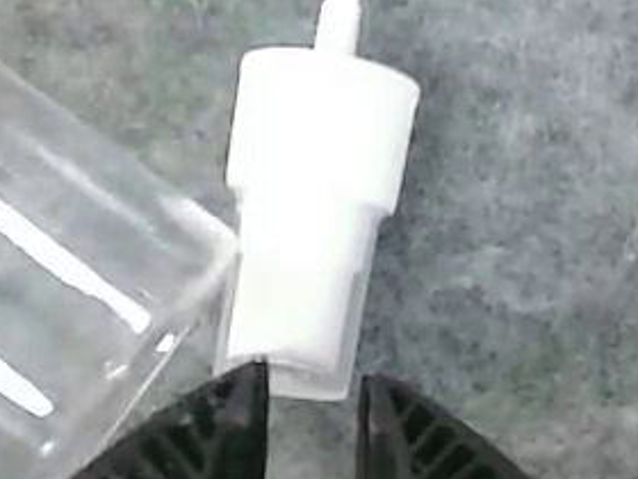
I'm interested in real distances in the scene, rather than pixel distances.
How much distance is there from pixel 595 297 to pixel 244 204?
0.05 meters

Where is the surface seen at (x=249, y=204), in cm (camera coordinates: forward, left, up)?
(13.0, 0.9, 0.4)

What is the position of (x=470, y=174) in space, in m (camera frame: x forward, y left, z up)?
(0.143, -0.021, 0.009)

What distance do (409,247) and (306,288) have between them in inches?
0.84

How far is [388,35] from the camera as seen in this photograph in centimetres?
14.6

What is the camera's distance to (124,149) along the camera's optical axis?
5.78 inches

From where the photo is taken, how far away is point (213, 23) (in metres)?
0.15

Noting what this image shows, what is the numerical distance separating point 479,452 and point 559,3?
2.63 inches

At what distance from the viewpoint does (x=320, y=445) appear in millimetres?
140

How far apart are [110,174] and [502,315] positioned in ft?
0.19

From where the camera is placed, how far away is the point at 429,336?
14.1 cm

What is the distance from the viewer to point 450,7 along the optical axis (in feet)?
0.48

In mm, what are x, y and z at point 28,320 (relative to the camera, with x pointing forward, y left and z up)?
(145, 40, -11)

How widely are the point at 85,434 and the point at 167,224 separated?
3.1cm

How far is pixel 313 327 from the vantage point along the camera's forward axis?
128 mm

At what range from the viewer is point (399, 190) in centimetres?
13.3

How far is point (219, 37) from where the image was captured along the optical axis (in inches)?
5.81

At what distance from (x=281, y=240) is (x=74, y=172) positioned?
3.7cm
